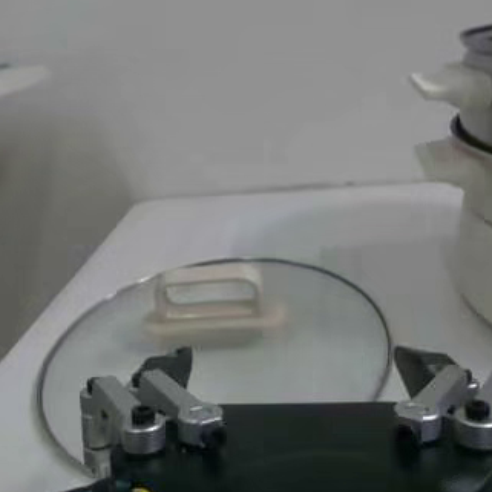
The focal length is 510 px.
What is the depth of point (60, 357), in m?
0.407
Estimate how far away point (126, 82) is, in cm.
70.1
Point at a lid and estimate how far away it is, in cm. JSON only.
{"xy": [279, 324], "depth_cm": 43.1}
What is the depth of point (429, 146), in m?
0.418
